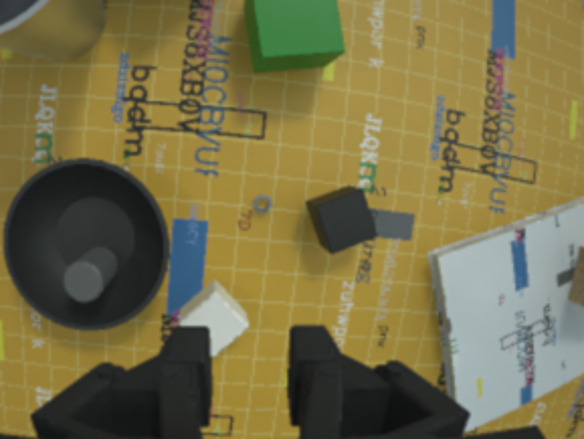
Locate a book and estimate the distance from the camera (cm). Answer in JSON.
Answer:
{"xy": [528, 304], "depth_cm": 29.0}

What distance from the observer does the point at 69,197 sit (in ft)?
0.774

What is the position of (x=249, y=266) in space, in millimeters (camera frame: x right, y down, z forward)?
(-24, 27, 266)

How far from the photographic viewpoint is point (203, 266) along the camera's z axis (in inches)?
10.28

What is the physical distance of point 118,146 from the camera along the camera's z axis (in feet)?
0.800

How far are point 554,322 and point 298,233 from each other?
20.1 centimetres

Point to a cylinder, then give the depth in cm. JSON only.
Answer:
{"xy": [89, 274], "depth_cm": 20.5}

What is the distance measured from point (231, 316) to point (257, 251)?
0.142 feet

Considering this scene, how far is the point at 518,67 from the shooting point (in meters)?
0.282

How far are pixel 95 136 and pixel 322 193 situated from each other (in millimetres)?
132

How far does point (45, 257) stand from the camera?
0.235m

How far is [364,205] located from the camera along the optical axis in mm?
245

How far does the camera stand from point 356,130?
0.267 meters

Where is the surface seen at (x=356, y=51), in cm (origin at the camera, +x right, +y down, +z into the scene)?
(3.9, -9.8, 26.1)

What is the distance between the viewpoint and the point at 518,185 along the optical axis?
0.958 ft

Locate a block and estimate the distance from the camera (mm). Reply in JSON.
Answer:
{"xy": [215, 316], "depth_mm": 239}

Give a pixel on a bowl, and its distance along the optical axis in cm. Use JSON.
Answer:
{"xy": [75, 225], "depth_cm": 24.1}

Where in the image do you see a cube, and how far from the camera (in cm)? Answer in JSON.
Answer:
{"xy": [342, 219], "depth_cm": 24.4}
